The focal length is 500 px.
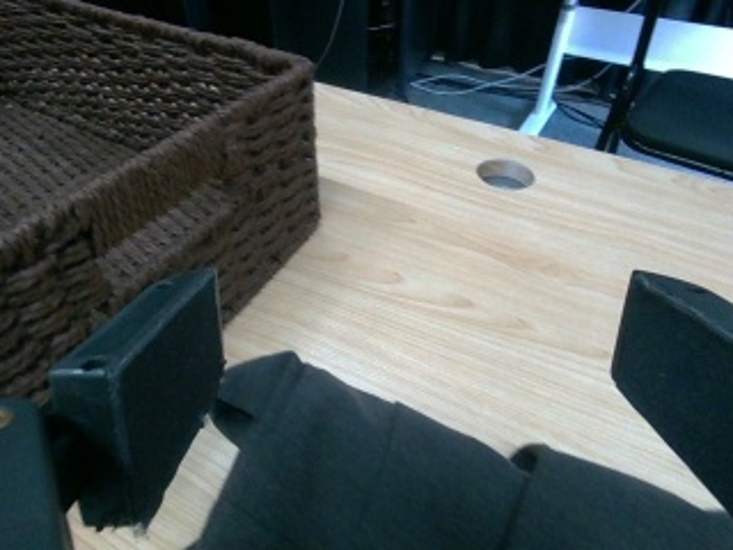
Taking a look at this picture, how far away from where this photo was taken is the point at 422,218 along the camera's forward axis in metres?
0.382

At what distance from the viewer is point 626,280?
0.335 m

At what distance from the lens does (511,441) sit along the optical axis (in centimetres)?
24.8

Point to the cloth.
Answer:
(399,482)

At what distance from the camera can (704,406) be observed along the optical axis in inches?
2.92

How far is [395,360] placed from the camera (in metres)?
0.283

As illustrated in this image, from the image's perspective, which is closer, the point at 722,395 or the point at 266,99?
the point at 722,395

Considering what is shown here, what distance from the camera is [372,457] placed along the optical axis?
187 millimetres

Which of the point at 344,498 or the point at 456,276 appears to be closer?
the point at 344,498

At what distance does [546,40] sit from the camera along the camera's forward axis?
6.460 ft

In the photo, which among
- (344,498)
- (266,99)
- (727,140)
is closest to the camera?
(344,498)

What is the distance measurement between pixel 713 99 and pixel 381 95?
3.725 ft

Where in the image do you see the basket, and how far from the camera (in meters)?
[170,161], 0.216 meters

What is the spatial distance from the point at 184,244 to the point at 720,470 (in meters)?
0.226

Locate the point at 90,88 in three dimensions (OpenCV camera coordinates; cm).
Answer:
(-23.5, -15.9, 42.1)

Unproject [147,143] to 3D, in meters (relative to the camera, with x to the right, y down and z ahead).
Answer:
(-0.188, -0.114, 0.428)

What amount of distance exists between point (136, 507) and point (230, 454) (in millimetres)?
189

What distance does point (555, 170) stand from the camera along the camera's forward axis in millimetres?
438

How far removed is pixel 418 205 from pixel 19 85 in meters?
0.400
